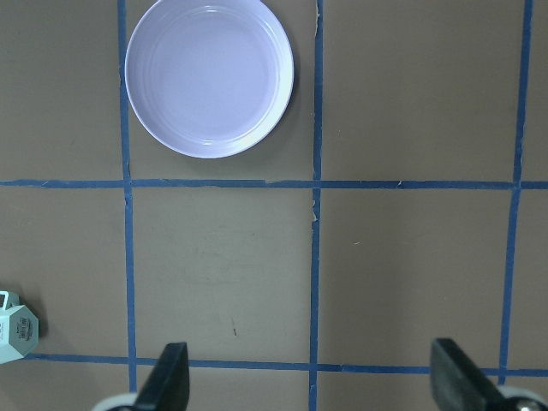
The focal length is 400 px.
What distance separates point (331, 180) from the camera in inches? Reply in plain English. The camera is 19.7 inches from point (331, 180).
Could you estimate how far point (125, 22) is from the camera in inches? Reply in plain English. About 19.2 inches from the camera.
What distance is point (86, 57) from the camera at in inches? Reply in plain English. Point (86, 57) sits about 19.5 inches away.
